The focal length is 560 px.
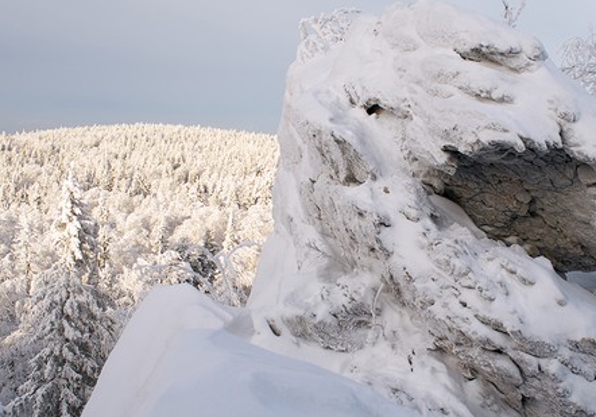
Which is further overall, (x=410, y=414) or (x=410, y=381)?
(x=410, y=381)

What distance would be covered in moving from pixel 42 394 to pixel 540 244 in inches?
602

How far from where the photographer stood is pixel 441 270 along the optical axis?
23.8 feet

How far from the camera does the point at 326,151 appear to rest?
8275 mm

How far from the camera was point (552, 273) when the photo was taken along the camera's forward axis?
7.48 meters

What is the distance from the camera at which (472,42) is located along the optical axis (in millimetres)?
7624

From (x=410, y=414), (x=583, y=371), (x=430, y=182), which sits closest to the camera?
(x=410, y=414)

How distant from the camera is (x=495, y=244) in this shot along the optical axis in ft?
26.1

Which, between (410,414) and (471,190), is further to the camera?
(471,190)

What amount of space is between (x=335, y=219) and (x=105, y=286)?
114 feet

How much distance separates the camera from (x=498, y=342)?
6925mm

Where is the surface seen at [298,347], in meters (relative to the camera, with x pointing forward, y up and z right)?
(8.43, -2.06, 0.04)

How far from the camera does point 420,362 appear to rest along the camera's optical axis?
7652 mm

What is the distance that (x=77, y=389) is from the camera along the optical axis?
18433mm

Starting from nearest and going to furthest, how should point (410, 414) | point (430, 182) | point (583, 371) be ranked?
point (410, 414) < point (583, 371) < point (430, 182)

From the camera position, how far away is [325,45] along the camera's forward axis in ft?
40.8

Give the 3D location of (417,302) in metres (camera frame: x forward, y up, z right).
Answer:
(7.46, -1.28, 1.63)

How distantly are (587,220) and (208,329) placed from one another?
5279 mm

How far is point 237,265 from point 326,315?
109 ft

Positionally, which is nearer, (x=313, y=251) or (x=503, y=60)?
(x=503, y=60)

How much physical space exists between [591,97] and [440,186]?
2464mm

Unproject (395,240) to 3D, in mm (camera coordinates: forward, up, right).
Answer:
(7594, -445, 1361)

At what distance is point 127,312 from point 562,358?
22389mm
